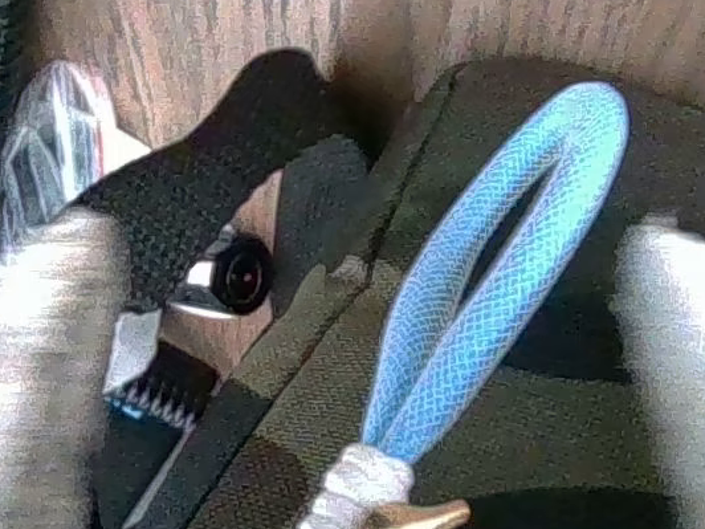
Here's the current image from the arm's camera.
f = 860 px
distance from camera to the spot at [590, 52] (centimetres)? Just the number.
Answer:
17.5
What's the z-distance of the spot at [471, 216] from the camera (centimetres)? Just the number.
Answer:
14.1
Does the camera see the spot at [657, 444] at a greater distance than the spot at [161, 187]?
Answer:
no
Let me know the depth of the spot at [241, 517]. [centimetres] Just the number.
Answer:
12.9
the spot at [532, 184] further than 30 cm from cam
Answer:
no
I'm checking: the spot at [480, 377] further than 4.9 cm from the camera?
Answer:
yes
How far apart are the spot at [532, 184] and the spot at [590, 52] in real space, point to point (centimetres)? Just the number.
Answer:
4.5
